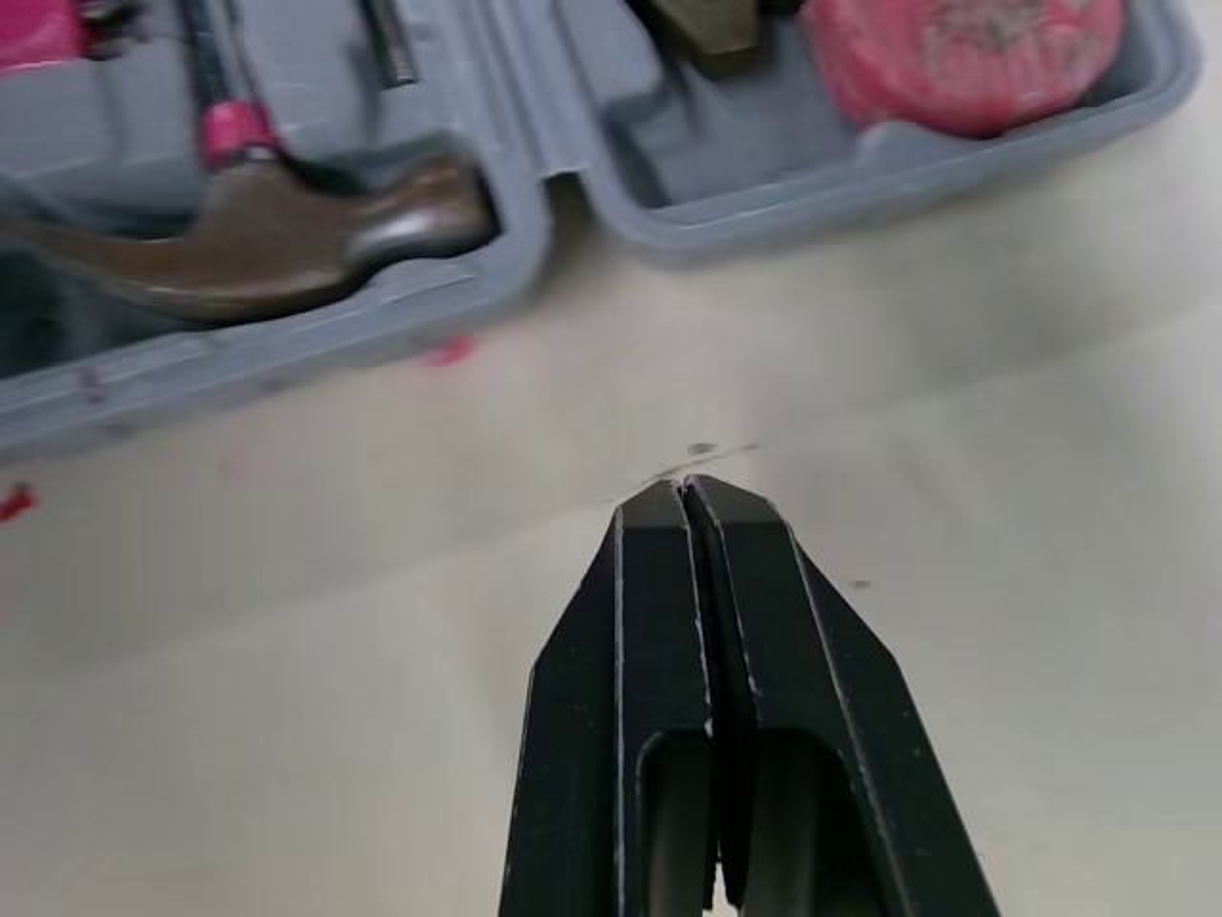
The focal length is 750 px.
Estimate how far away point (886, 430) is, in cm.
14.2
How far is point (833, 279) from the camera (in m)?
0.145
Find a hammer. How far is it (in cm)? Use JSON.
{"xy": [287, 218], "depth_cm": 12.5}
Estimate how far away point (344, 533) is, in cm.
13.2
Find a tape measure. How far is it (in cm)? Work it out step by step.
Position in the image: (967, 48)
Endpoints: (820, 68), (1106, 68)
Apparent size = 1106 − 820 = 286 px
True size ≈ 5.3 cm
Distance from the camera = focal length × true size / apparent size = 750 × 5.3 / 286 = 13.9 cm
